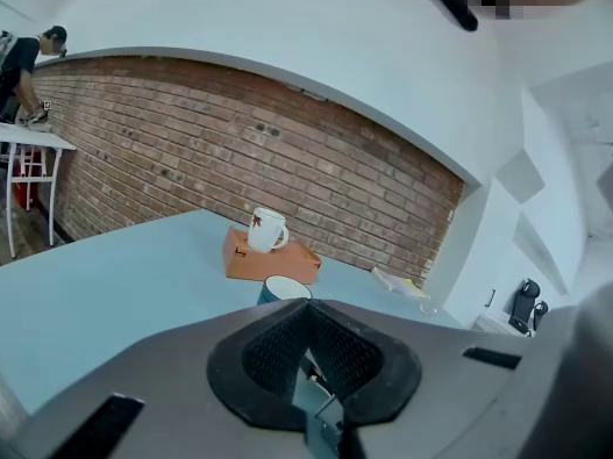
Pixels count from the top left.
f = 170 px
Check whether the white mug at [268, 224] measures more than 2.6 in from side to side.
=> yes
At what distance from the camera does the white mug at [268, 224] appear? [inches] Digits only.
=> 14.6
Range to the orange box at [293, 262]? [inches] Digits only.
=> 16.5
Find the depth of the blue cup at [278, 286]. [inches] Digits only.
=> 10.2
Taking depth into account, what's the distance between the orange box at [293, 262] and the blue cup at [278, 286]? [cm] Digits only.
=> 16.0
